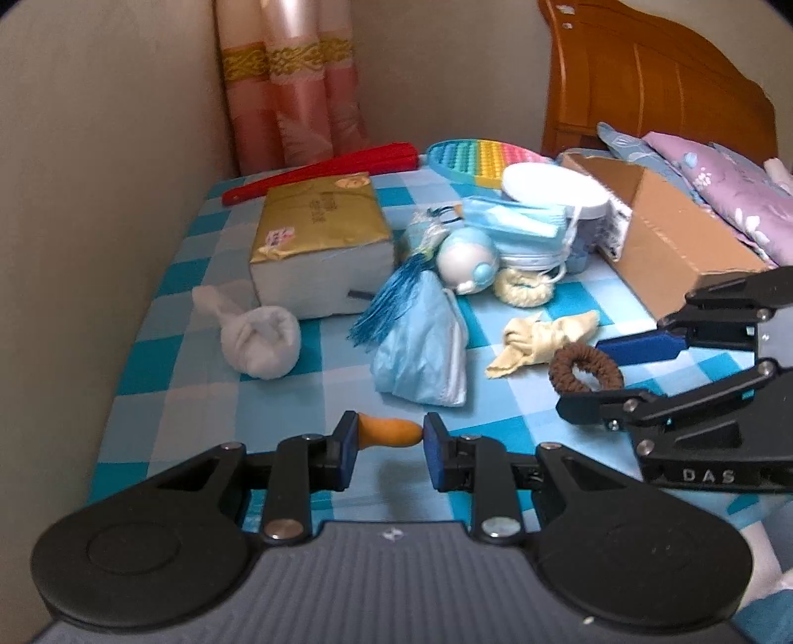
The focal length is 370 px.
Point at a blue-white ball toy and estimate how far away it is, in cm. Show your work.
Pixel: (466, 260)
Edges: (452, 231), (482, 290)
Apparent size = √((482 − 452)² + (290 − 231)²) = 66 px
True size ≈ 4.9 cm
Distance = focal length × true size ÷ apparent size = 370 × 4.9 ÷ 66 = 27.5 cm
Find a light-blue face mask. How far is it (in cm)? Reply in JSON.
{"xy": [420, 360], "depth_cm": 20.1}
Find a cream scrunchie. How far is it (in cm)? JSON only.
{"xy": [524, 289], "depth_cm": 26.4}
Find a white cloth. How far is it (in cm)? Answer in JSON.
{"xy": [260, 341], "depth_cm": 21.4}
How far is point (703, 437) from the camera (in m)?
0.086
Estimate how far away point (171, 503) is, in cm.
6.0
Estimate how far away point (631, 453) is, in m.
0.174
